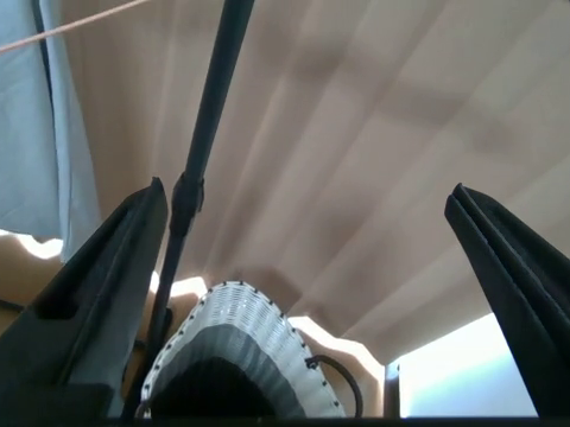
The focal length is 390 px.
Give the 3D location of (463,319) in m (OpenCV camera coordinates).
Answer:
(0.435, 0.259, 0.938)

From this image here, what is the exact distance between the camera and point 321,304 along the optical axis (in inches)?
45.49

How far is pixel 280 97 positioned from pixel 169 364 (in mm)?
505

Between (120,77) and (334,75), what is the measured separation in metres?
0.352

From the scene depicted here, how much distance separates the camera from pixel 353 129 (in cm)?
67.8

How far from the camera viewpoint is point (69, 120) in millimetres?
556

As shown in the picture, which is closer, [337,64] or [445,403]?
[337,64]

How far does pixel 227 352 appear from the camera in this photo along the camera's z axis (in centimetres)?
88.0

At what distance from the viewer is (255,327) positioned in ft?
2.524

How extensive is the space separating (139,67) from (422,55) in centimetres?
43.6

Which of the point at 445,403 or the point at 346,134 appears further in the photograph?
the point at 445,403

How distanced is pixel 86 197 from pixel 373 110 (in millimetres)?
526

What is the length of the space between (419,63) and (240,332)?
607 millimetres

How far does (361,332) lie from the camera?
1.154 m

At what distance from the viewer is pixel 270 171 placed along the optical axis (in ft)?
2.562

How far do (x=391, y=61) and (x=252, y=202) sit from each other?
42.4cm

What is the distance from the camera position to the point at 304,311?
120.4 cm

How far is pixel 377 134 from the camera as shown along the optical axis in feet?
2.235

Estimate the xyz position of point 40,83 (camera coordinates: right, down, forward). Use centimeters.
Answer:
(-32.0, -17.1, 49.9)

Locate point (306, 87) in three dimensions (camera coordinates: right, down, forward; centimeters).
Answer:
(3.5, -20.2, 61.8)
